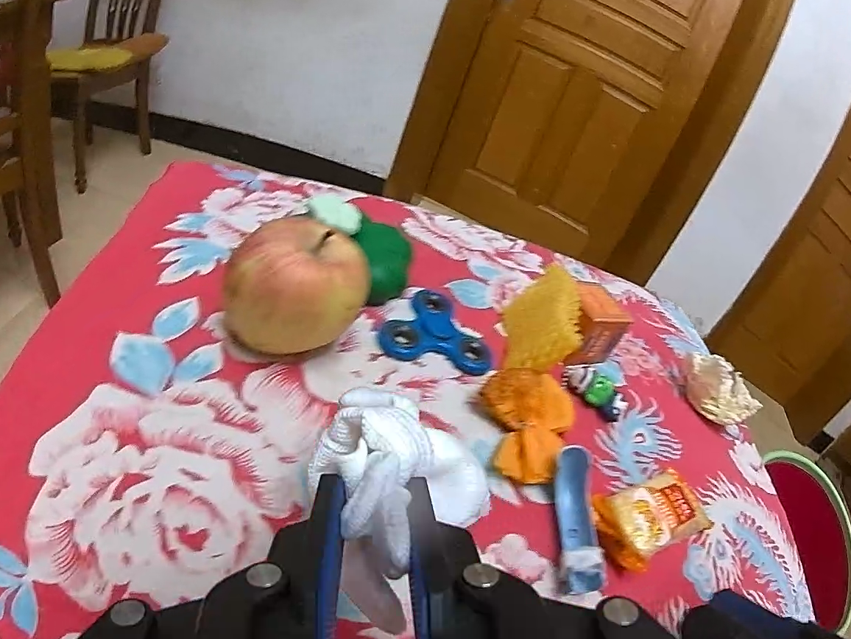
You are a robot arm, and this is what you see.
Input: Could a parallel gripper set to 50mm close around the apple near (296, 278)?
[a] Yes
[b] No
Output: b
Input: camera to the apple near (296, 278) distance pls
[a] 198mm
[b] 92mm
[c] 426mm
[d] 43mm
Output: a
